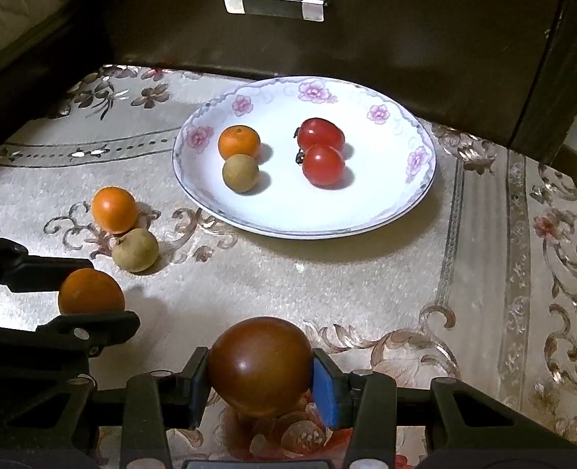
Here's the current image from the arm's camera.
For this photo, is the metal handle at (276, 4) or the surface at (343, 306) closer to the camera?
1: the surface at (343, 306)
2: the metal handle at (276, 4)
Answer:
1
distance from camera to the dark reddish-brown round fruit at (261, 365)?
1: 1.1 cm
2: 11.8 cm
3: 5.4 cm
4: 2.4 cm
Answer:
2
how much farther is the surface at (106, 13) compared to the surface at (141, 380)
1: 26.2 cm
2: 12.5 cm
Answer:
1
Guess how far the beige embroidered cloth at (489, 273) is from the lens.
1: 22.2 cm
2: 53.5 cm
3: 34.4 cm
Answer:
1
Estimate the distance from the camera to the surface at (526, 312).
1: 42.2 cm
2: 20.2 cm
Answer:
2
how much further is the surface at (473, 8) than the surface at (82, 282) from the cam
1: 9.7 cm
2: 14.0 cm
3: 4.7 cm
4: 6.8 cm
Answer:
4
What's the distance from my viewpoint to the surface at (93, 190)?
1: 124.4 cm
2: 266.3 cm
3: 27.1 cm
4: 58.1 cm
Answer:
3
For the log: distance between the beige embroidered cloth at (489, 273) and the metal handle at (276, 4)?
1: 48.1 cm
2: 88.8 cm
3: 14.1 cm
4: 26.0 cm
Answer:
4
